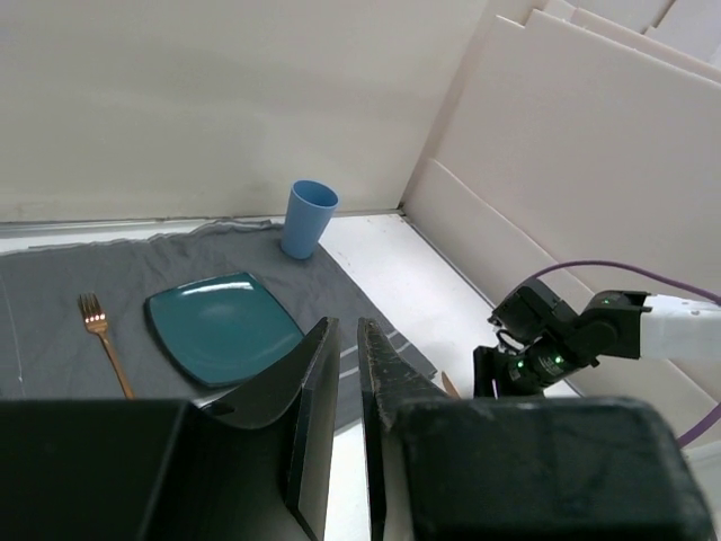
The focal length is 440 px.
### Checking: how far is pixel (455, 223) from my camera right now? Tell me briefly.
41.9 inches, roughly.

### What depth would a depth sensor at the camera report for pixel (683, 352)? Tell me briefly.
The camera is 17.5 inches from pixel (683, 352).

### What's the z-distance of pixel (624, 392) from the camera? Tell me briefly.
It's roughly 32.3 inches from the lens.

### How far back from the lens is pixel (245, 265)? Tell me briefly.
That's 28.7 inches.

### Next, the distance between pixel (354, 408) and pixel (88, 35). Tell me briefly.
~23.1 inches

